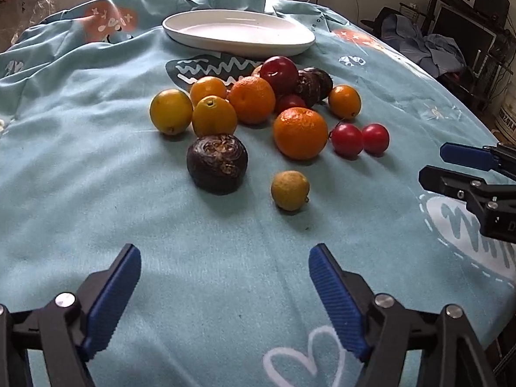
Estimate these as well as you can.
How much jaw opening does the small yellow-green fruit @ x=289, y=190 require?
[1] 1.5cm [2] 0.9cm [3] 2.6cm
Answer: 3
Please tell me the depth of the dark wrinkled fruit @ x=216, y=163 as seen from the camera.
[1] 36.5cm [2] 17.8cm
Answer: 2
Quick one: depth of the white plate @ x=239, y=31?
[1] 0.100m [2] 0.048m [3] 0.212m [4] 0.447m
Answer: 4
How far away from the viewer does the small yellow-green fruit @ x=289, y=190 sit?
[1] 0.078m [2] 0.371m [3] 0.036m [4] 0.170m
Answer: 4
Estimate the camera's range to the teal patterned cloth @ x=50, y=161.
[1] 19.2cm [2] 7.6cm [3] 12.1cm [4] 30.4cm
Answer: 1
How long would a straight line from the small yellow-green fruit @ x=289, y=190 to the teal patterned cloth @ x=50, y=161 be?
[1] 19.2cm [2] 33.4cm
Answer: 1
